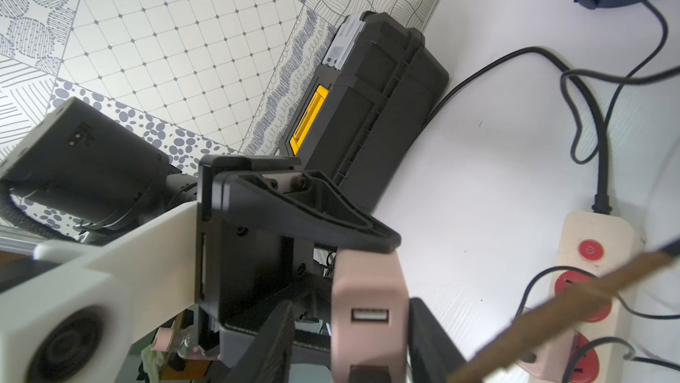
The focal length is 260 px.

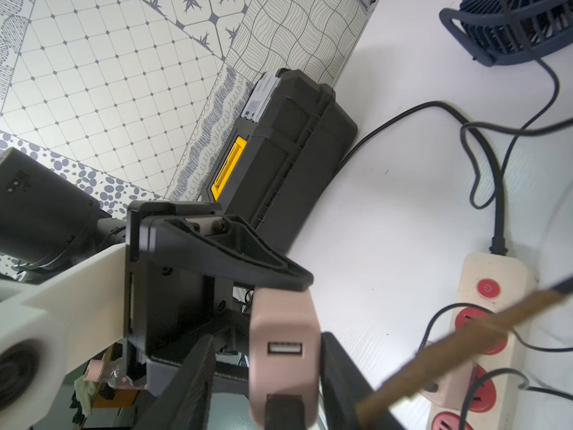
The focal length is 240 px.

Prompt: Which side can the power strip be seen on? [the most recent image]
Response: Right

